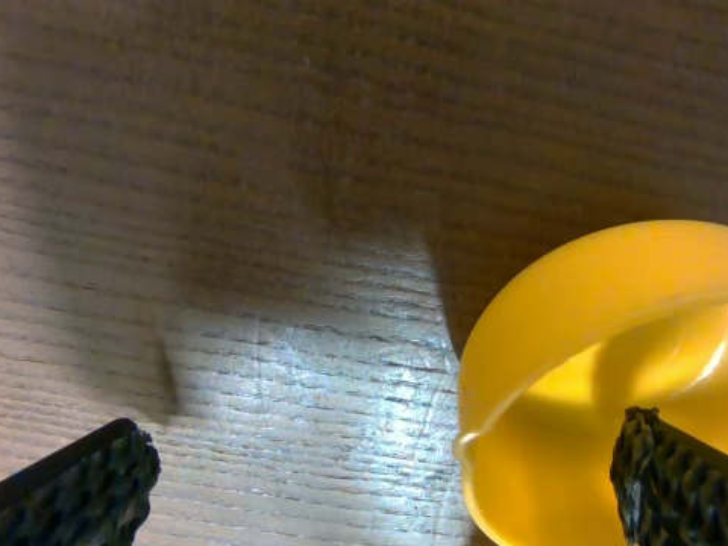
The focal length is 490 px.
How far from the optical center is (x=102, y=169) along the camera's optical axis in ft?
0.273

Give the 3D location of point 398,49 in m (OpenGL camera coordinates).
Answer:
(0.005, 0.035, -0.076)

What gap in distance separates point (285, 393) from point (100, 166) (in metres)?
0.054

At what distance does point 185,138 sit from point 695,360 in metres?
0.102

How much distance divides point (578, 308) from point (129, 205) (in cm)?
7.4

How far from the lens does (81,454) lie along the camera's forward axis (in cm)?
7.8

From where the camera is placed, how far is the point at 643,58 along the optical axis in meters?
0.076

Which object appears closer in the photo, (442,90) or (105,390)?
(442,90)

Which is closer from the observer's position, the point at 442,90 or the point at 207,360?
the point at 442,90

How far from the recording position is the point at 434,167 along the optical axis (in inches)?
3.28

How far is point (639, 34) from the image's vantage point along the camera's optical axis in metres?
0.075

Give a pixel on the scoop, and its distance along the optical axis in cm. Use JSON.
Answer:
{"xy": [625, 349], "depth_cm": 9.5}

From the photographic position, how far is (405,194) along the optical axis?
0.085m

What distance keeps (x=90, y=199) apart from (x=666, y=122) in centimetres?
9.8

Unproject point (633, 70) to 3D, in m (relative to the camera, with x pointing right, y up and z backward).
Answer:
(0.043, 0.033, -0.077)

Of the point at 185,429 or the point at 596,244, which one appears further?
the point at 185,429

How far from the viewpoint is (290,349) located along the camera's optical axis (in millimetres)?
98

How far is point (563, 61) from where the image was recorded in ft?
0.250
